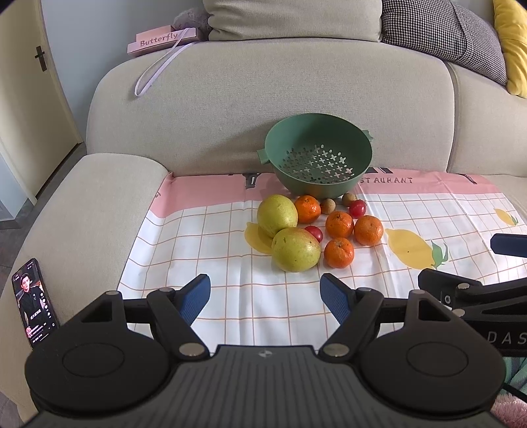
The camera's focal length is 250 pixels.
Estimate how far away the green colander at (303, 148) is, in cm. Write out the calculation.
Real size ≈ 19.9 cm
Endpoints: (269, 131), (360, 177)
Apparent size = √((360 - 269)² + (177 - 131)²) = 102 px
Depth = focal length × real size / apparent size = 250 × 19.9 / 102 = 48.8 cm
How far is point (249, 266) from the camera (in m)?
0.358
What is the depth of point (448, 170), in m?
0.553
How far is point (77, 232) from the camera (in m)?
0.345
